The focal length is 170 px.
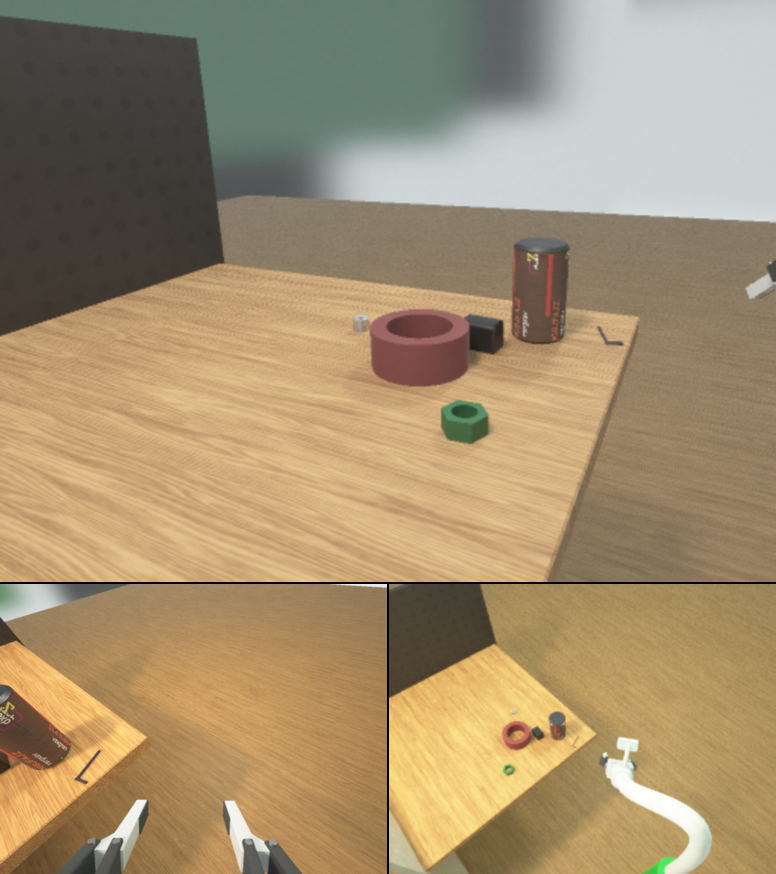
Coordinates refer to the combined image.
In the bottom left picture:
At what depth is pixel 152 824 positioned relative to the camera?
30.24 inches

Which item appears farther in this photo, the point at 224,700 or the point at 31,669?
the point at 224,700

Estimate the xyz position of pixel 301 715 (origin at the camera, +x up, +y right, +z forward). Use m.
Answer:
(0.089, 0.707, 1.104)

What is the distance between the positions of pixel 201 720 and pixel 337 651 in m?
1.48

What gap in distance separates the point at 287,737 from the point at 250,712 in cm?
28.1

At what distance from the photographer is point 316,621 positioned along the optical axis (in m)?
1.99

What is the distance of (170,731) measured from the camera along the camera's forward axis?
110.5 cm

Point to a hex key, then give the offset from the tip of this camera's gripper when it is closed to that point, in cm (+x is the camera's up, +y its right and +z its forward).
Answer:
[85, 769], offset (1.0, -16.1, 10.8)

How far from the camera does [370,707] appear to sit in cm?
110.0

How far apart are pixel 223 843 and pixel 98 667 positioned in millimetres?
1866

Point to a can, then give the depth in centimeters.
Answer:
(29,733), 22.5 centimeters

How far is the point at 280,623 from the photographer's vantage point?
204.1cm

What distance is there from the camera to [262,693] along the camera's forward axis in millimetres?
1269

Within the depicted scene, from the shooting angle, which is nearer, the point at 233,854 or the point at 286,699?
the point at 233,854

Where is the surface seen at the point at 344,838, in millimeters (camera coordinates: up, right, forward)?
(-442, 611, 679)

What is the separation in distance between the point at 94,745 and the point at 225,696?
110.4cm

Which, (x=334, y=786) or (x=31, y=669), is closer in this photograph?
(x=31, y=669)

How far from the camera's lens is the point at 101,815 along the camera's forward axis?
2.658 feet

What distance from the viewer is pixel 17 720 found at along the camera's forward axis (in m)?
0.21
